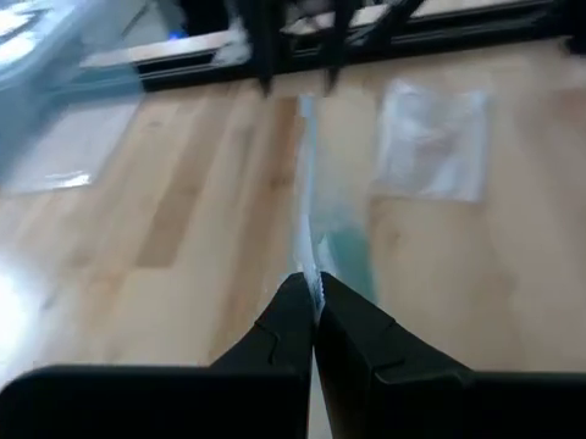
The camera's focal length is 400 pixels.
- Which is closer to where the photo was taken from, the spot at pixel (148, 295) or the spot at pixel (57, 189)?
- The spot at pixel (148, 295).
- Distance between the spot at pixel (413, 327) and the spot at pixel (148, 295) please
(in centimeters)
- Approximately 21.8 cm.
- What's the camera depth reading for the spot at pixel (496, 324) in centimeters?
- Approximately 27.1 cm.
- Looking at this photo, is the spot at pixel (68, 162) or the spot at pixel (413, 327) farther from where the picture was taken?
- The spot at pixel (68, 162).
